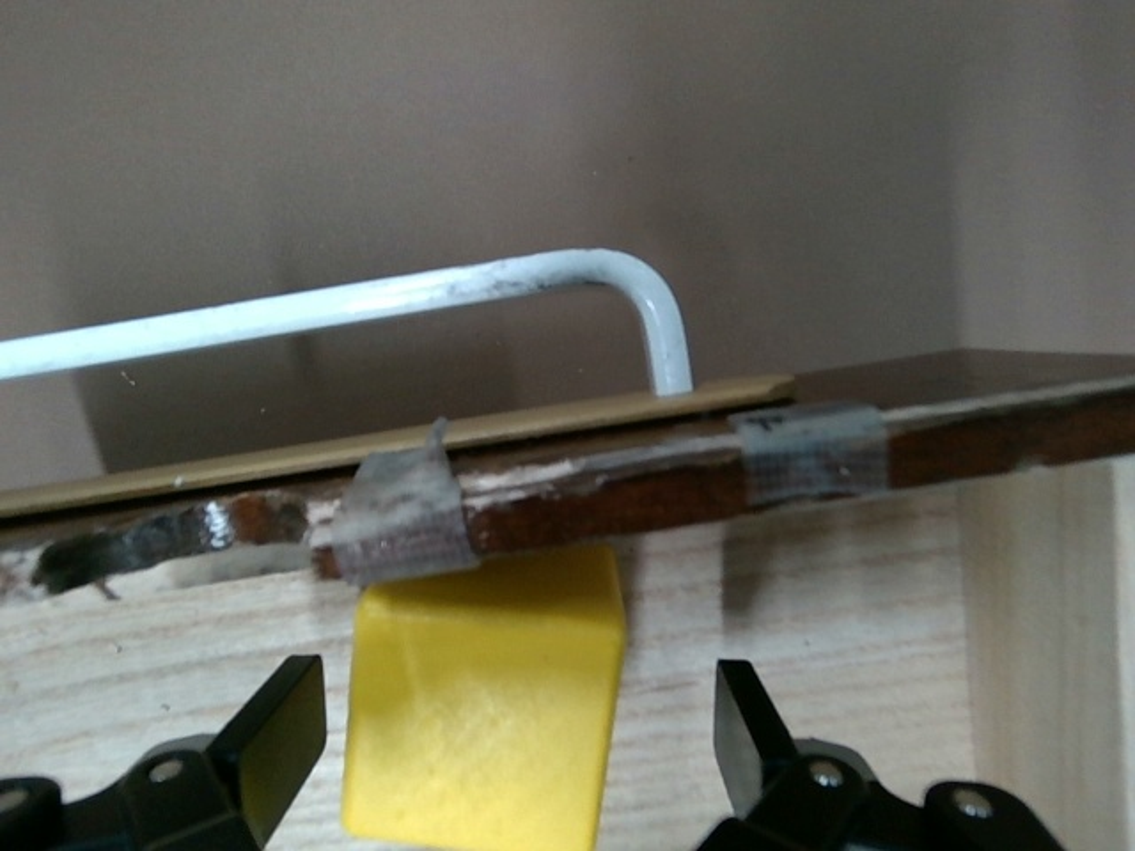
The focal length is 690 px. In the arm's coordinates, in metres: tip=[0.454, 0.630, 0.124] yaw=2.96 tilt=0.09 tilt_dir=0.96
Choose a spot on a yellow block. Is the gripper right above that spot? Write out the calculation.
Yellow block: at (486, 669)
Where the gripper would land: (526, 677)
Gap right in the picture ≈ -0.005 m
Gap up in the picture ≈ 0.019 m
Picture right, in the arm's axes = (cos(yaw), sin(yaw)) = (cos(2.96), sin(2.96)) = (-0.984, 0.181)
Picture up, in the arm's axes = (-sin(yaw), cos(yaw)) = (-0.181, -0.984)
Move = gap right * picture right + gap up * picture up = -0.005 * (-0.984, 0.181) + 0.019 * (-0.181, -0.984) = (0.001, -0.020) m
Target = tip + move = (0.454, 0.630) + (0.001, -0.020) = (0.455, 0.610) m
Length of the move = sqrt(0.001^2 + (-0.020)^2) = 0.02002 m
Lined up (within 0.02 m)? 0.02002 >= 0.02, so no
